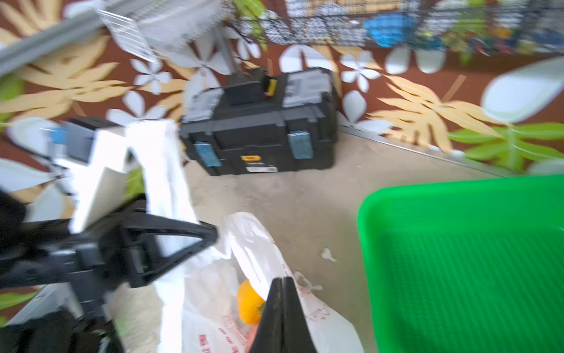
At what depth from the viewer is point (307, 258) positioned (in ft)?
1.367

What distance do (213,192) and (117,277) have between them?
0.428 meters

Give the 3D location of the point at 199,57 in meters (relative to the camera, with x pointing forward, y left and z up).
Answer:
(0.674, 0.276, 0.377)

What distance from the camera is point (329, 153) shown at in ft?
1.575

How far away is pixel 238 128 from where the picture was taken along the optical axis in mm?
461

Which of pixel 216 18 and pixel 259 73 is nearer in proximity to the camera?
pixel 259 73

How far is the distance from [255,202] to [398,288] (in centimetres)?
35.2

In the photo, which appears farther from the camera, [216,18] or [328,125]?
[216,18]

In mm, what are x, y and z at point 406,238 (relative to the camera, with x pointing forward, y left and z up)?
(384, -245, -113)

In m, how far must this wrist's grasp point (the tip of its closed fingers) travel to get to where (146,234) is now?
0.149

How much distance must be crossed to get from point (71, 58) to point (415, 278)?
83.4 centimetres

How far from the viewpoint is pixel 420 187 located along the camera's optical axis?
0.339 metres

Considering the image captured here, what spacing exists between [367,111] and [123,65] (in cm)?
67.2

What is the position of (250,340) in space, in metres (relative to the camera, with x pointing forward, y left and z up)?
(0.233, 0.036, -0.181)

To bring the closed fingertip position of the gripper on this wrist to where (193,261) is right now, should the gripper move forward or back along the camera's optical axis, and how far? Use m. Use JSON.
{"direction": "forward", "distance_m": 0.117}

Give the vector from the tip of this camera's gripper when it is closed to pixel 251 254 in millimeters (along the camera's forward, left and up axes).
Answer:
(101, 30, -21)

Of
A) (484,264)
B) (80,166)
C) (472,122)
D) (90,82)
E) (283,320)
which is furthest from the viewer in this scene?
(90,82)

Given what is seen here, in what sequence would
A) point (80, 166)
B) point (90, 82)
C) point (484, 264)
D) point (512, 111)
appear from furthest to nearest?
point (90, 82)
point (512, 111)
point (484, 264)
point (80, 166)

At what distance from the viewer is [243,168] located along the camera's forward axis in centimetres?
57.2

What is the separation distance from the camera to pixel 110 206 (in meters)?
0.186

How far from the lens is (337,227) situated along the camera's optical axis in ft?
1.436

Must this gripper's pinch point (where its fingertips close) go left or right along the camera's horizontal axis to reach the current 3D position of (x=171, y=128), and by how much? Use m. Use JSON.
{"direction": "left", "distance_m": 0.088}

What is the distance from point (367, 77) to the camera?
1.611ft

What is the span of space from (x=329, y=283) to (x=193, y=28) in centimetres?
61.7

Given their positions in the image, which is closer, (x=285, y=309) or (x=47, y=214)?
(x=285, y=309)

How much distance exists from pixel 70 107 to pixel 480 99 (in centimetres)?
90.1

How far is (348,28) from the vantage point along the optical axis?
1.055 feet
